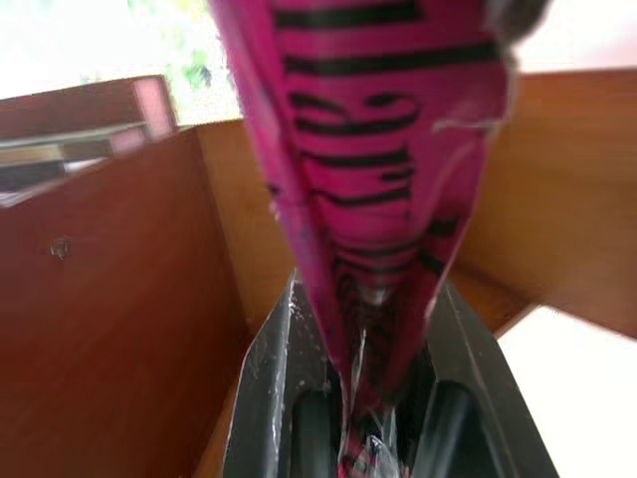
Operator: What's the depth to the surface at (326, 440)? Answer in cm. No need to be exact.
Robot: 6cm.
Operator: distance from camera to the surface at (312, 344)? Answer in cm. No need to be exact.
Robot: 7cm.
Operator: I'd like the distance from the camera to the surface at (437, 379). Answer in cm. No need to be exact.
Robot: 6cm.
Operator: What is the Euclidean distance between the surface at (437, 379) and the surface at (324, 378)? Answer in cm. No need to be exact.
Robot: 2cm.
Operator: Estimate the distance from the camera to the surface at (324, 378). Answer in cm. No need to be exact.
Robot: 6cm.
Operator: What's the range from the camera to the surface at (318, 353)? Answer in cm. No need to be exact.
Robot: 7cm.
